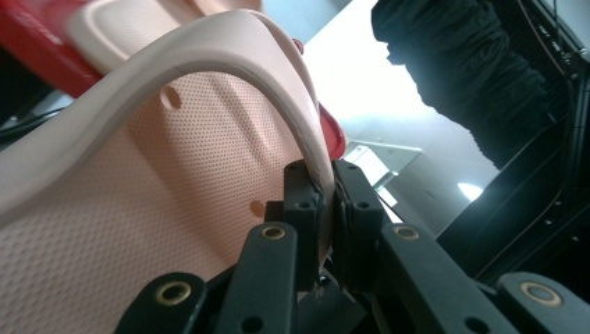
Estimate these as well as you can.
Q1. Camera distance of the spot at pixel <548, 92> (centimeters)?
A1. 138

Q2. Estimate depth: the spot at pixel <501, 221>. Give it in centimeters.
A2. 120

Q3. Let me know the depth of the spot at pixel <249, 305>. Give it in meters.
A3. 0.05

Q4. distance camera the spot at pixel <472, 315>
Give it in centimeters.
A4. 5

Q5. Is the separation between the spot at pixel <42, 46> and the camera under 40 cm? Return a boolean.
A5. True

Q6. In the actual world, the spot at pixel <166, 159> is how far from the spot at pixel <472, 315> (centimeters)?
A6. 13

